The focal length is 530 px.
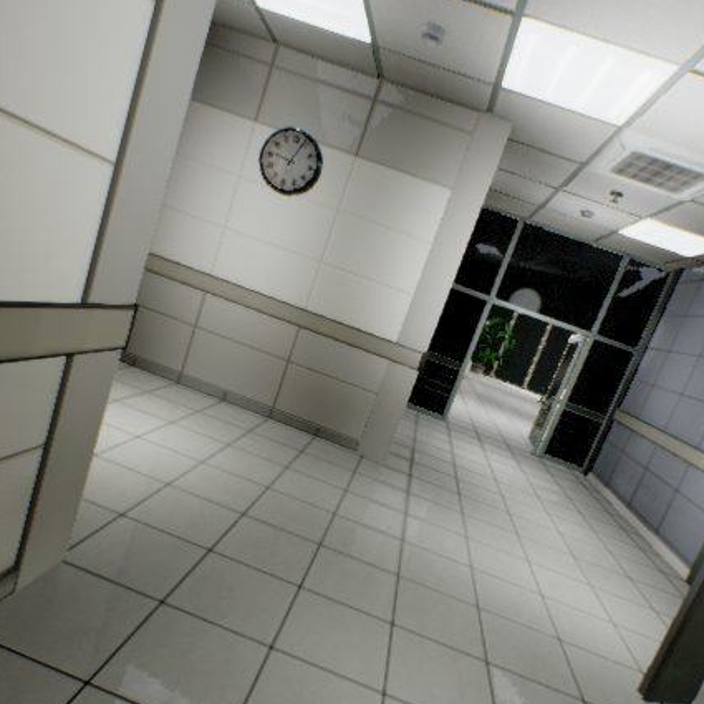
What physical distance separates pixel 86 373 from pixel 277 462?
2.39 metres

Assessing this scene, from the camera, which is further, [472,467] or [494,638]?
[472,467]

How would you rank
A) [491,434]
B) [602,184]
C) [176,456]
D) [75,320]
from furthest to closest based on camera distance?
[491,434]
[602,184]
[176,456]
[75,320]

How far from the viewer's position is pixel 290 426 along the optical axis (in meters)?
5.26

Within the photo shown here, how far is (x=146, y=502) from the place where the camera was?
2.93 m

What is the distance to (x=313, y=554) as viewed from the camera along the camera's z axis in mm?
2980

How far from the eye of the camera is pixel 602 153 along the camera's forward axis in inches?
181

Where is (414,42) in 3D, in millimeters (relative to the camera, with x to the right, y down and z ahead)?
(460, -2225, 4021)

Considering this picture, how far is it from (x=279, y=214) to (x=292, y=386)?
1645mm

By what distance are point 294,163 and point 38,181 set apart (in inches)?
147

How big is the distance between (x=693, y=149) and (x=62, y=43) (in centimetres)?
423

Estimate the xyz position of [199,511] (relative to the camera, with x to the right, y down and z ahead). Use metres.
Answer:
(-0.88, 0.93, 3.03)

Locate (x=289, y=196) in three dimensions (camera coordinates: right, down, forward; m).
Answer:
(-0.59, -1.44, 5.11)

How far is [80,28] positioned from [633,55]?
3.03 m

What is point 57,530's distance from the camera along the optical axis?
2.12 metres

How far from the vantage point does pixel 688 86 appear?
10.8ft

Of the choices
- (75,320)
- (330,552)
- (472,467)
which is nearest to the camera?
(75,320)

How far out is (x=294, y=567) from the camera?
9.10 feet

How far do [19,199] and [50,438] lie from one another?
86 cm

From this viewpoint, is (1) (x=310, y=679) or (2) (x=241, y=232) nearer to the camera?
(1) (x=310, y=679)

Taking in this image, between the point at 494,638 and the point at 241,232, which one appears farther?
the point at 241,232

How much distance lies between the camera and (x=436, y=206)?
493 cm

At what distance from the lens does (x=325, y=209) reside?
508 centimetres
